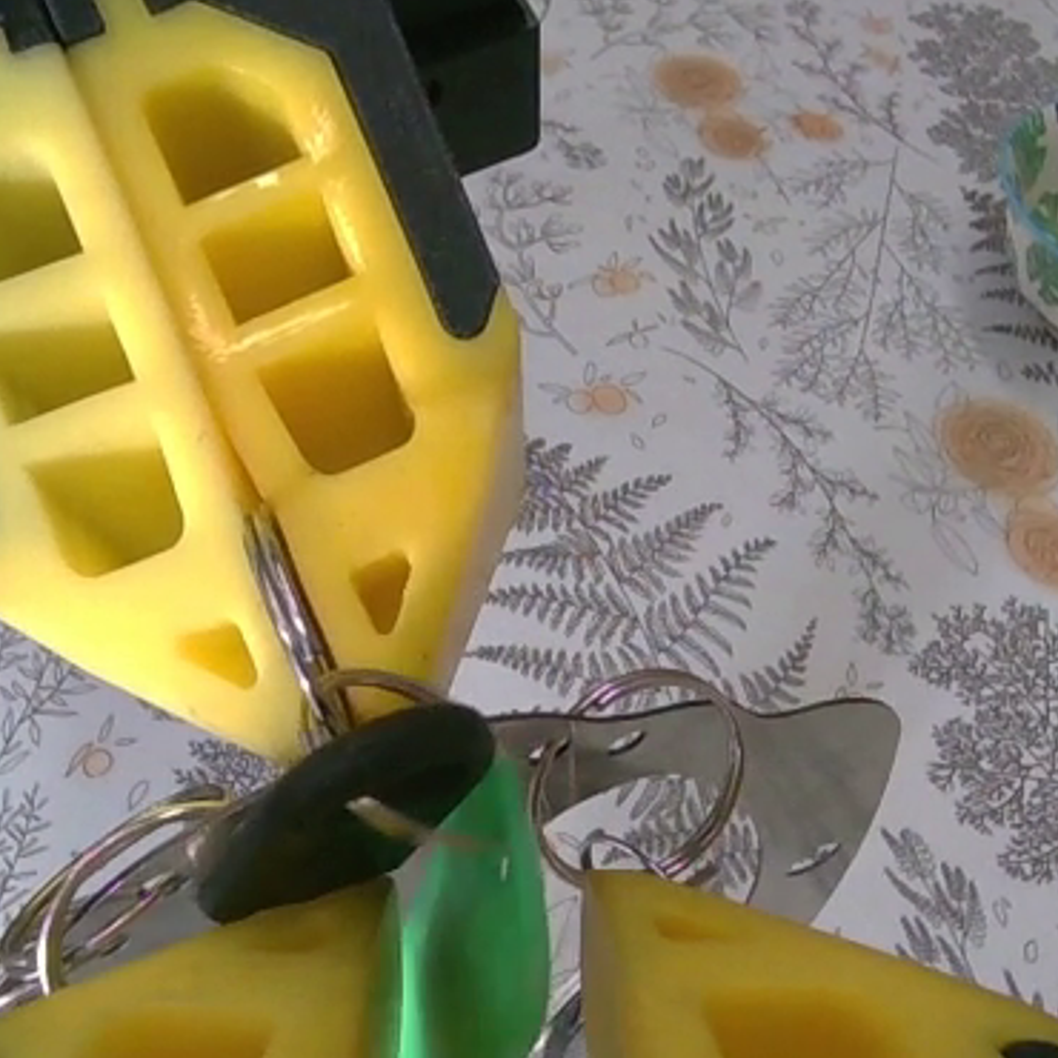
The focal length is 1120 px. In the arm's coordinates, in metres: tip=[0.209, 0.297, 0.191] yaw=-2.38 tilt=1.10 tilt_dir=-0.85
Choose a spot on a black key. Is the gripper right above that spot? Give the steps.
Black key: pixel (295, 847)
Going straight down, the gripper lands at: (491, 939)
Offset right in the picture ≈ -0.016 m
Offset up in the picture ≈ 0.000 m
Picture right, in the arm's axes = (cos(yaw), sin(yaw)) = (cos(-2.38), sin(-2.38)) = (-0.724, -0.690)
Picture up, in the arm's axes = (-sin(yaw), cos(yaw)) = (0.690, -0.724)
Move = offset right × picture right + offset up × picture up = -0.016 × (-0.724, -0.690) + 0.000 × (0.690, -0.724) = (0.012, 0.011) m
Goal = tip + move = (0.209, 0.297) + (0.012, 0.011) = (0.221, 0.308) m
Distance to move = √(0.012² + 0.011²) = 0.016 m
Lined up (within 0.02 m)? 0.016 < 0.02, so yes
